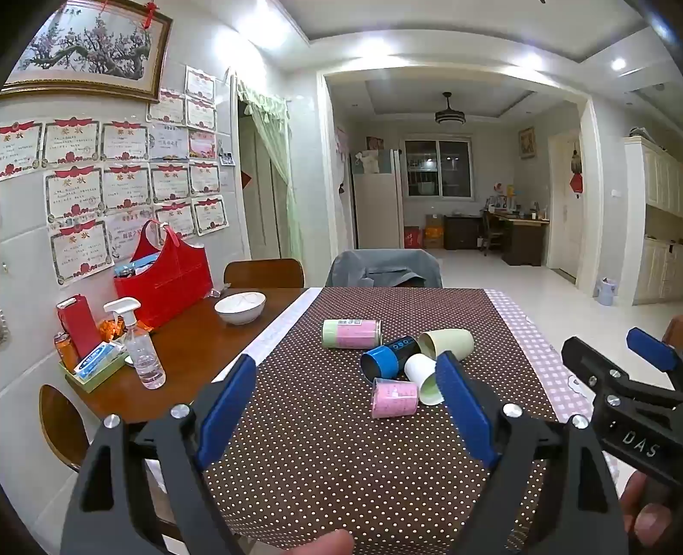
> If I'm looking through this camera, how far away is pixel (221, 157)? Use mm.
1399 millimetres
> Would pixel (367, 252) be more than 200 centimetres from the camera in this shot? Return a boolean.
False
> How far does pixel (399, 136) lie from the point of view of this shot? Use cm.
443.3 centimetres
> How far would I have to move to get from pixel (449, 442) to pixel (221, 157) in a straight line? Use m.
1.722 metres
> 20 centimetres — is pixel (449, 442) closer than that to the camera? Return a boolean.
False
